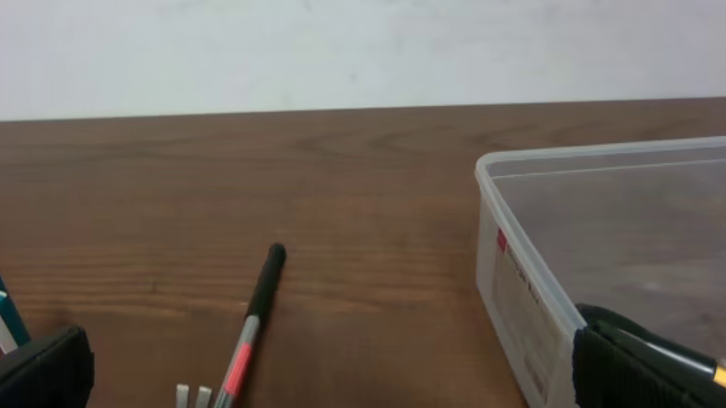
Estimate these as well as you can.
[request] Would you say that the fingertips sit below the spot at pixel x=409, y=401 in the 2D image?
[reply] No
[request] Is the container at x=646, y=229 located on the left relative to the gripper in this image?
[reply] No
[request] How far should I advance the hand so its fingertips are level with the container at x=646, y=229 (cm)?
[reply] 23.6 cm
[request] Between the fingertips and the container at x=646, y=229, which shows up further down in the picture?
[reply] The fingertips
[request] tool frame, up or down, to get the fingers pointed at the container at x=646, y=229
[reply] Down
